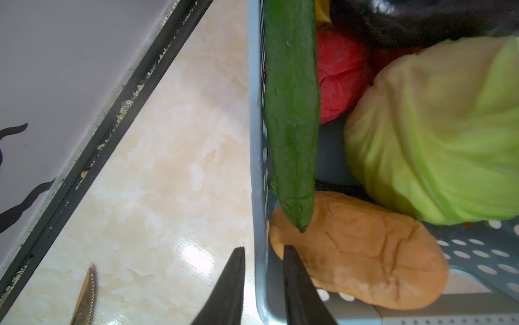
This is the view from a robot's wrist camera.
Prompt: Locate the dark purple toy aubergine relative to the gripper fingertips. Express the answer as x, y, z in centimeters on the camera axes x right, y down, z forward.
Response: (6.4, -11.2, -0.5)

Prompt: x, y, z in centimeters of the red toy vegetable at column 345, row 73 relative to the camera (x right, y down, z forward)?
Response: (5.2, -4.7, 11.3)

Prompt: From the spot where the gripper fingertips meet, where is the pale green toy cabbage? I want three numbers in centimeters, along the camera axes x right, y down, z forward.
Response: (7.4, -6.1, -1.6)

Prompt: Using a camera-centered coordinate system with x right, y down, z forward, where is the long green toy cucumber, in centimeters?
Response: (1.4, -2.4, 8.0)

